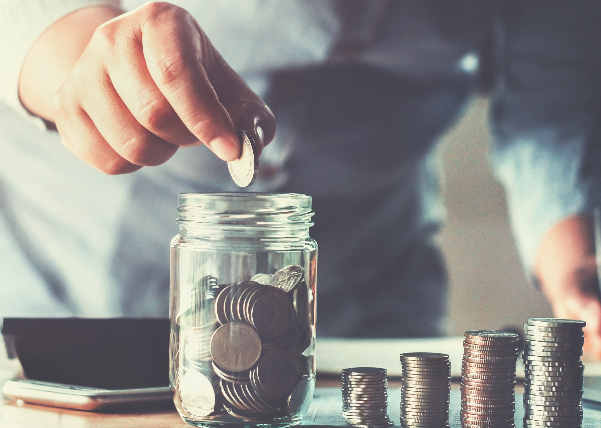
How far off is the coin inside jar near (x=235, y=346) from whoever took this picture? Give it in centimetres. Just the number.
Answer: 39.5
Give me the direct distance from the coin inside jar near (x=235, y=346) to the silver coin near (x=556, y=322). Give it in centimetres. Just the number.
Answer: 14.7
Given 80 cm, is the silver coin near (x=556, y=322) nearer the camera than that? Return a boolean.
Answer: true
Point (x=299, y=334) and point (x=294, y=347): distance? Give it in centimetres. Just the number.
Answer: 0.7
Give the depth of point (x=309, y=254) relative to the camera. Give it in centimetres. Just the number.
Answer: 44.7
